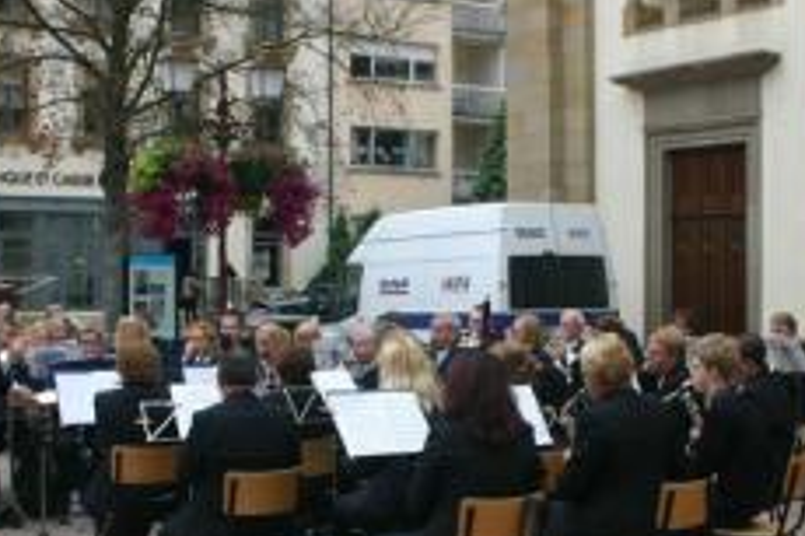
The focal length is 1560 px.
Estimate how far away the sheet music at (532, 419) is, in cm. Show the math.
Edge pixels: (518, 384), (547, 447)
Actual size: about 37.4 cm
Apparent size = sqrt((547 - 518)^2 + (447 - 384)^2) = 69 px
Distance = focal length * actual size / apparent size = 1560 * 37.4 / 69 = 845.6 cm
